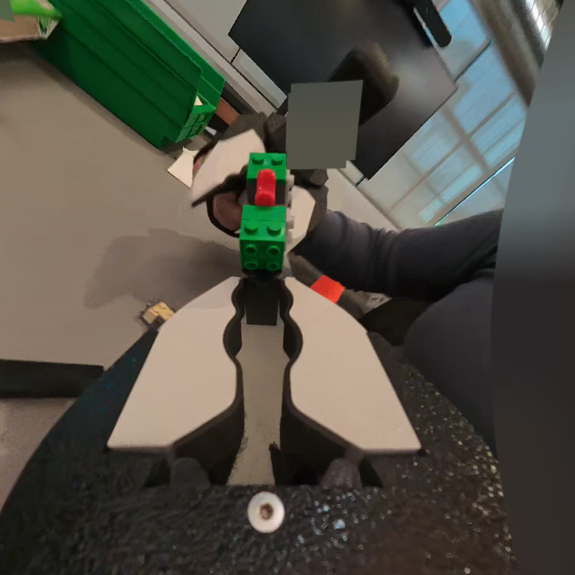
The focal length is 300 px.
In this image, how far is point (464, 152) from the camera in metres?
4.239

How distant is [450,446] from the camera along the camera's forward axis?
6.5cm

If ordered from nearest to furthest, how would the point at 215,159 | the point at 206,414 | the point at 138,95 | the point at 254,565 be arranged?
the point at 254,565
the point at 206,414
the point at 215,159
the point at 138,95

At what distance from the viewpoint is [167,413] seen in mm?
66

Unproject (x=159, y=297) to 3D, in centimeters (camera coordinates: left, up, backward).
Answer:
(10.8, -0.9, -24.4)

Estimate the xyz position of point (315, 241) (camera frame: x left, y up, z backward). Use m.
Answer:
(-0.035, 0.062, -0.421)

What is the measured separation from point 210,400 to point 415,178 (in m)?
4.819

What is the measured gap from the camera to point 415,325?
33.8 centimetres

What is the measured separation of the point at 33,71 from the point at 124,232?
28.1 cm

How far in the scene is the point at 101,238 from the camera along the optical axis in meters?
0.243

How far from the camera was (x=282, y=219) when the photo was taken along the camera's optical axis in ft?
0.359

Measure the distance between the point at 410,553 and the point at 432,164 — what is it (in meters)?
4.898

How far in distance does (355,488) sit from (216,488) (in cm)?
2.5

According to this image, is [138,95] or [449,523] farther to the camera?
[138,95]

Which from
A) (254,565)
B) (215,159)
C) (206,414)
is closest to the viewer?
(254,565)

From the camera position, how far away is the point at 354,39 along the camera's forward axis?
235.1 centimetres

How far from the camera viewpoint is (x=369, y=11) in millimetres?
2290

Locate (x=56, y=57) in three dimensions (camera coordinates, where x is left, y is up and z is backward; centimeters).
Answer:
(31.6, 31.1, -40.0)

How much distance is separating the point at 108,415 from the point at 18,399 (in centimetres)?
11.0

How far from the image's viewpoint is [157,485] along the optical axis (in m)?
0.057

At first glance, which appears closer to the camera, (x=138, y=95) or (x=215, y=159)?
(x=215, y=159)

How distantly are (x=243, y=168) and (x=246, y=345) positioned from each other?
15.6 centimetres
